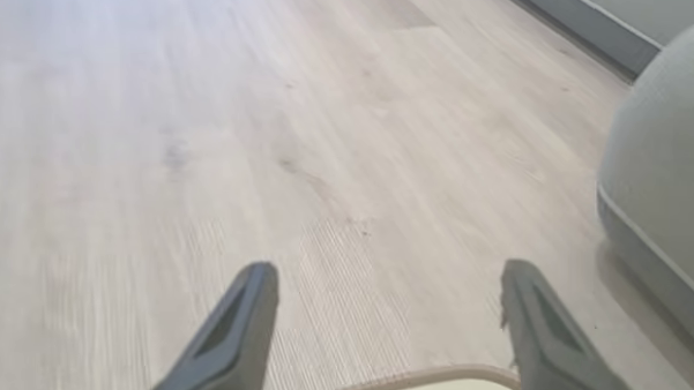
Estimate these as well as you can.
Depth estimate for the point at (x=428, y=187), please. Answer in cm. 89.7 centimeters
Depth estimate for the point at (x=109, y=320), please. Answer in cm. 68.2 centimeters
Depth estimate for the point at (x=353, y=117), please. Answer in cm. 105.1 centimeters
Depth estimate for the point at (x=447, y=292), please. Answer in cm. 72.5 centimeters
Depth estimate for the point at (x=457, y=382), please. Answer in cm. 45.3 centimeters
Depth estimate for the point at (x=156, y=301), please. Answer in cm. 70.5 centimeters
